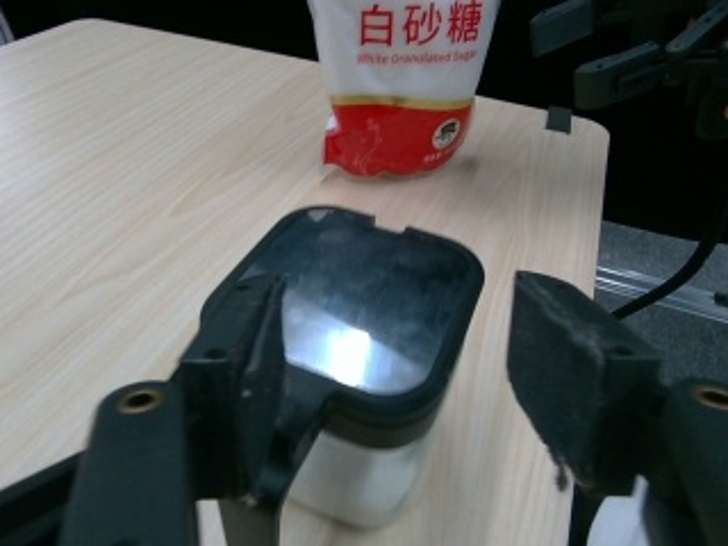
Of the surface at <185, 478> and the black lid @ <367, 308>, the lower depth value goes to the surface at <185, 478>.
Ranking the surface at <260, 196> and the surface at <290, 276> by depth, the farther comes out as the surface at <260, 196>.
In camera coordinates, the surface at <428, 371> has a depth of 13.4cm.
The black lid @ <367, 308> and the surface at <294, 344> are 2.4cm apart.
